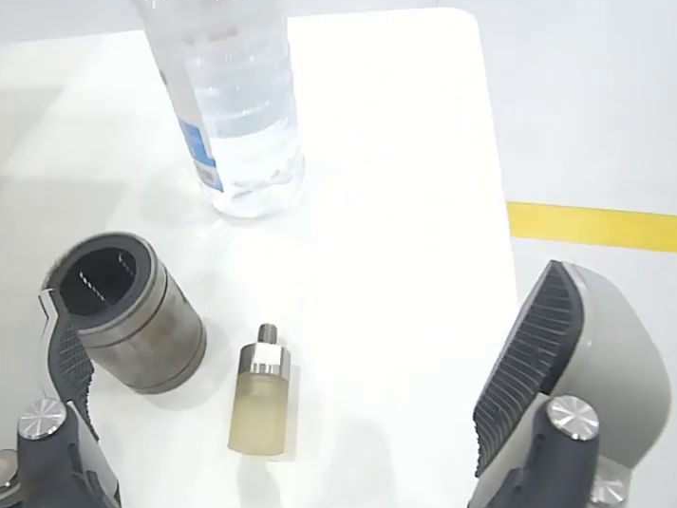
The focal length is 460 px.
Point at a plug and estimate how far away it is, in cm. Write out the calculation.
Location: (264, 399)
Edges: (235, 387), (289, 393)
Size in the image = √((289 - 235)² + (393 - 387)²) = 54 px
Actual size ≈ 2.4 cm
Distance = focal length × actual size / size in the image = 460 × 2.4 / 54 = 20.4 cm
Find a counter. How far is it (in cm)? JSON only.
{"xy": [398, 115], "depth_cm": 32.9}
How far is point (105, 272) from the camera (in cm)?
20.3
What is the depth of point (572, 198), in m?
1.04
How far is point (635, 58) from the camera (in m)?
1.26
